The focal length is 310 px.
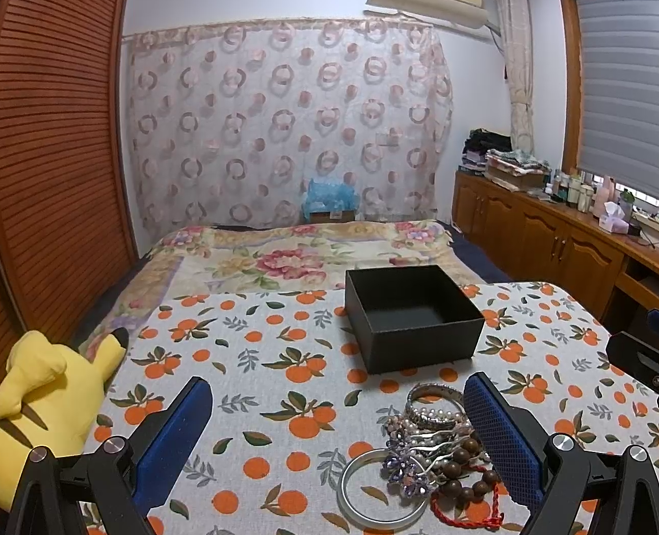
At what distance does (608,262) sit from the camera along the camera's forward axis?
972 mm

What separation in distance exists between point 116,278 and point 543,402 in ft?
4.403

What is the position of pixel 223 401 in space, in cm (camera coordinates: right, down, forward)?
(-10.4, 12.9, 27.3)

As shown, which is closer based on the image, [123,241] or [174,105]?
[123,241]

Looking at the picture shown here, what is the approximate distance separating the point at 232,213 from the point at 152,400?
2.025 m

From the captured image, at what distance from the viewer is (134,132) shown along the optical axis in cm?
176.4

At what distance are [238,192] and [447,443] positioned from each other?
6.990ft

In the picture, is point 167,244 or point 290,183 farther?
point 290,183

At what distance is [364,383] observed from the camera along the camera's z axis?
0.299 metres

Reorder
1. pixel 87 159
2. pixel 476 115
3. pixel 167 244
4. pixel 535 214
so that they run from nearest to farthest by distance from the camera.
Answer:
pixel 87 159 → pixel 167 244 → pixel 535 214 → pixel 476 115

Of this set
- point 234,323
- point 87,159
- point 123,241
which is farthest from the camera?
point 123,241

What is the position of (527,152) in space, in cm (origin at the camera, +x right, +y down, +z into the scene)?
(138.7, -84.2, 179.4)

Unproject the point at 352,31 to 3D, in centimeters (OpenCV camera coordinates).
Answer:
(14.2, -164.1, 171.5)

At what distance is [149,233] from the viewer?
6.883 ft

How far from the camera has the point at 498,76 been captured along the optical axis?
75.48 inches

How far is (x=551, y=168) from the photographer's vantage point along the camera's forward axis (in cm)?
167.3

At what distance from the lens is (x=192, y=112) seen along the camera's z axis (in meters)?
1.803

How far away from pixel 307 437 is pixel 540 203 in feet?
5.663

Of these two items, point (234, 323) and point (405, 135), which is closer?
point (234, 323)

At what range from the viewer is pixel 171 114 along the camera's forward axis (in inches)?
69.90

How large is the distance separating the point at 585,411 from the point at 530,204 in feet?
5.233

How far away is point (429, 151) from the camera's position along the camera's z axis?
2.111 m

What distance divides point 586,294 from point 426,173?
4.703 ft
